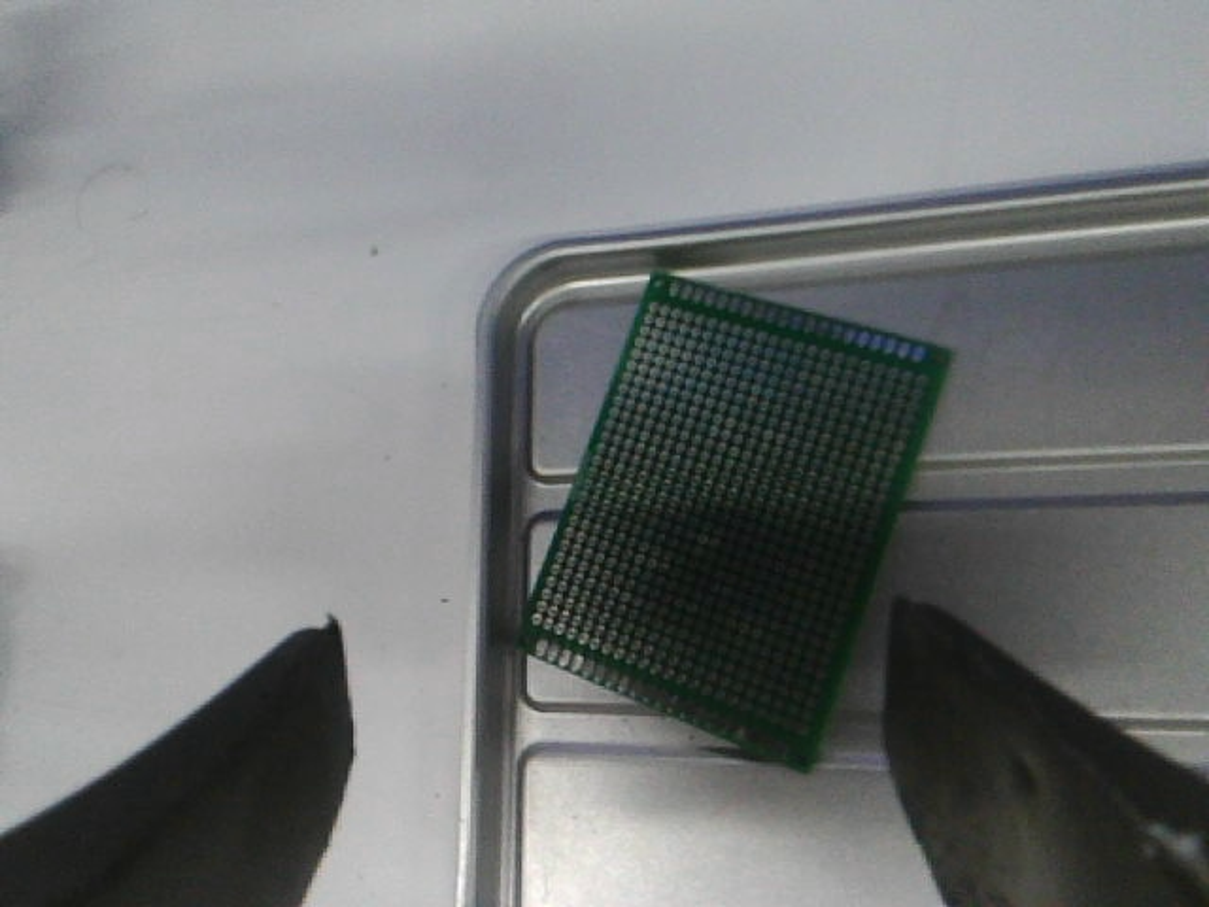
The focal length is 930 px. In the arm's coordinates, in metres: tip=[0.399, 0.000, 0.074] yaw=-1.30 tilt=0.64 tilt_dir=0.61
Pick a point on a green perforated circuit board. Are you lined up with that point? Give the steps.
Green perforated circuit board: pixel (703, 586)
Spot straight below the gripper: (700, 678)
Offset right in the image ~ 0.002 m
Offset up in the image ~ 0.017 m
Image right, in the arm's axes = (cos(yaw), sin(yaw)) = (cos(-1.30), sin(-1.30)) = (0.267, -0.964)
Image up, in the arm's axes = (-sin(yaw), cos(yaw)) = (0.964, 0.267)
Move = offset right * image right + offset up * image up = 0.002 * (0.267, -0.964) + 0.017 * (0.964, 0.267) = (0.017, 0.003) m
Target = tip + move = (0.399, 0.000) + (0.017, 0.003) = (0.416, 0.003) m
Length of the move = sqrt(0.017**2 + 0.003**2) = 0.017 m
Lined up (within 0.02 m)? 0.017 < 0.02, so yes
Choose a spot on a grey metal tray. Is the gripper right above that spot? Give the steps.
Grey metal tray: pixel (1055, 520)
Spot straight below the gripper: (700, 678)
Offset right in the image ~ 0.064 m
Offset up in the image ~ 0.027 m
Image right, in the arm's axes = (cos(yaw), sin(yaw)) = (cos(-1.30), sin(-1.30)) = (0.267, -0.964)
Image up, in the arm's axes = (-sin(yaw), cos(yaw)) = (0.964, 0.267)
Move = offset right * image right + offset up * image up = 0.064 * (0.267, -0.964) + 0.027 * (0.964, 0.267) = (0.043, -0.054) m
Target = tip + move = (0.399, 0.000) + (0.043, -0.054) = (0.442, -0.054) m
Length of the move = sqrt(0.043**2 + (-0.054)**2) = 0.069 m
Lined up (within 0.02 m)? 0.069 >= 0.02, so no
